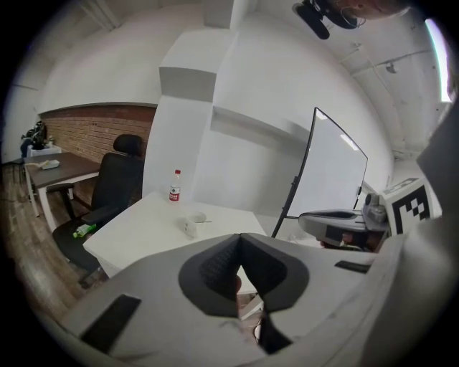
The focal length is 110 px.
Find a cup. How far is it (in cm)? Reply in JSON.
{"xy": [196, 229], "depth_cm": 41.4}
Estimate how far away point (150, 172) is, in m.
0.666
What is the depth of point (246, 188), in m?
0.981
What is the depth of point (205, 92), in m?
0.559
